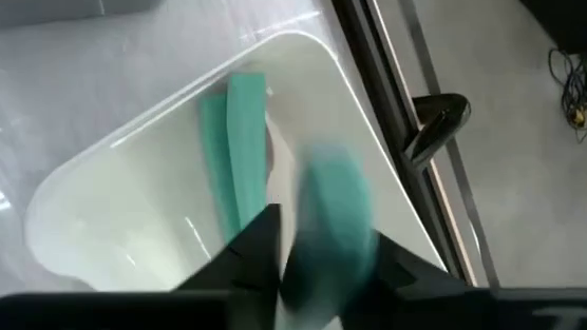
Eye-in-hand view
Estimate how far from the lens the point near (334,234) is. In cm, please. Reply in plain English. That's 6.8 centimetres.
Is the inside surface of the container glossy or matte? Glossy
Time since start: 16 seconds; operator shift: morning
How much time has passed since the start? 16 seconds
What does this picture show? A dark gripper with a blurred teal object at its jaws is above a white tub holding more teal, long items on a grey surface.
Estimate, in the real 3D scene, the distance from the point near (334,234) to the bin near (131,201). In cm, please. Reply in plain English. Somewhere around 15.3 centimetres.
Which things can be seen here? White tub, teal items, dark gripper, black cable
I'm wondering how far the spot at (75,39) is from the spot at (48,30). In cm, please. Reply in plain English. Somewhere around 1.2 centimetres.
